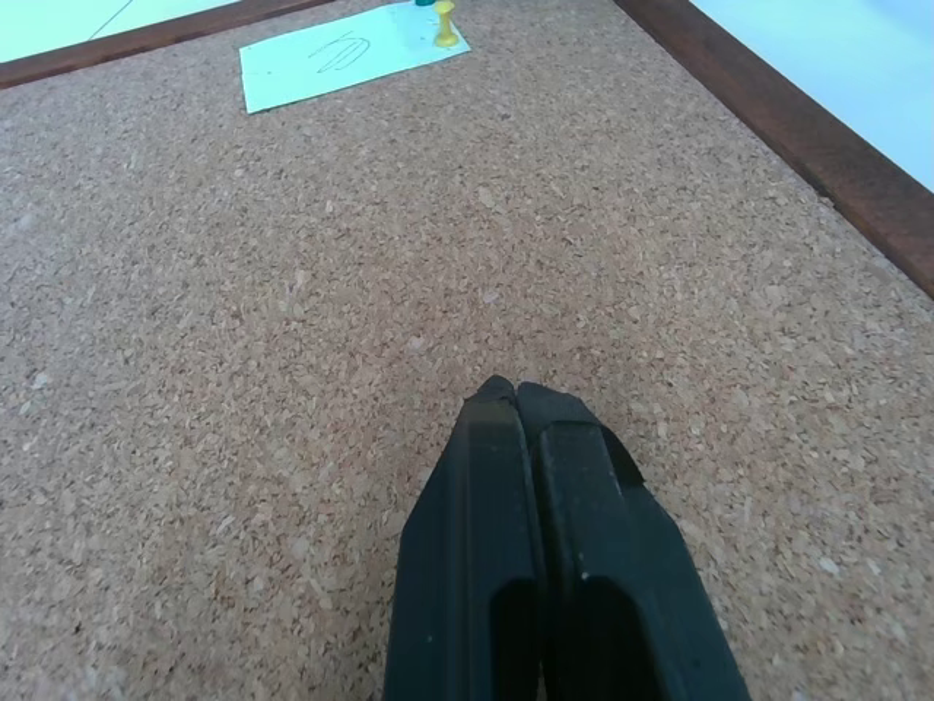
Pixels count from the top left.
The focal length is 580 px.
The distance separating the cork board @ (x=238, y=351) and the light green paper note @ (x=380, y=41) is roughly 13 cm.
